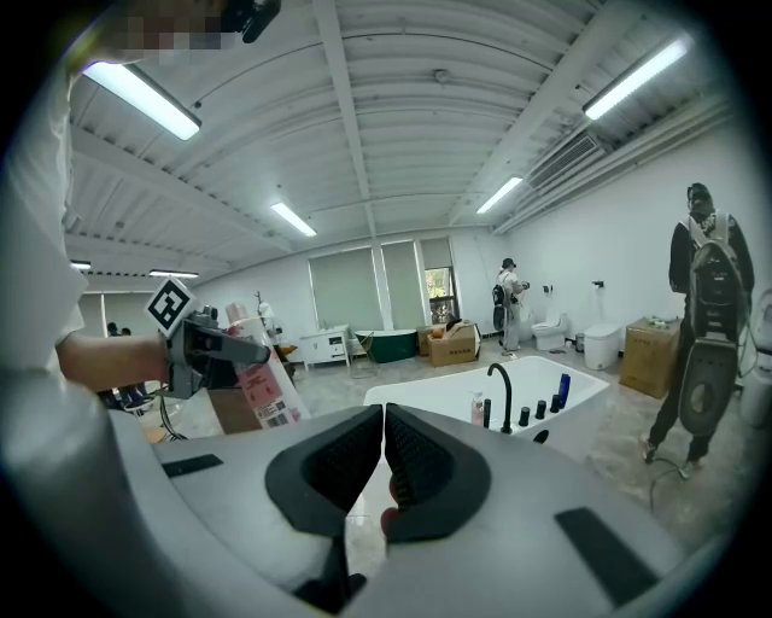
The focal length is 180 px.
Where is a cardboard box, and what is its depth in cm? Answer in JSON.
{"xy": [456, 348], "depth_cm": 295.3}
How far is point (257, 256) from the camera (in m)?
3.824
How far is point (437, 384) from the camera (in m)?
1.336
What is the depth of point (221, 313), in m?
4.024
